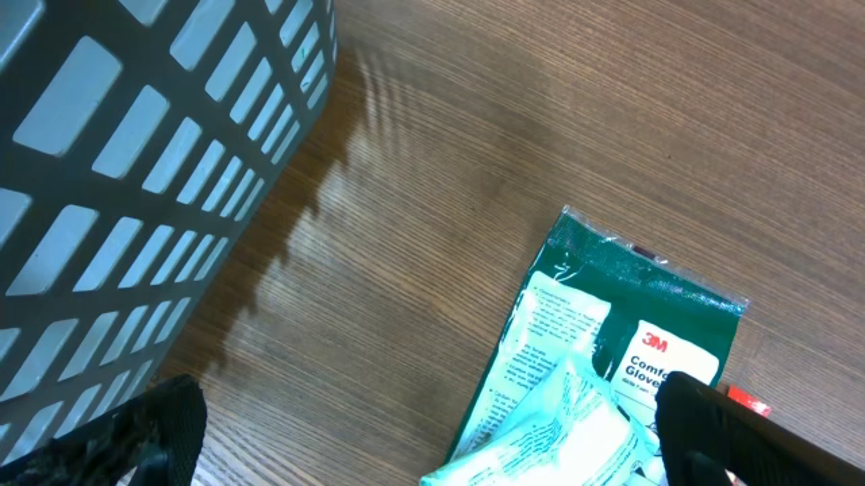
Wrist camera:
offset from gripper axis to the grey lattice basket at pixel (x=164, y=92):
Left 0.07 m, up 0.06 m.
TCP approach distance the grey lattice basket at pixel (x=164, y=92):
0.06 m.
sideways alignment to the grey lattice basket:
Left 0.07 m.
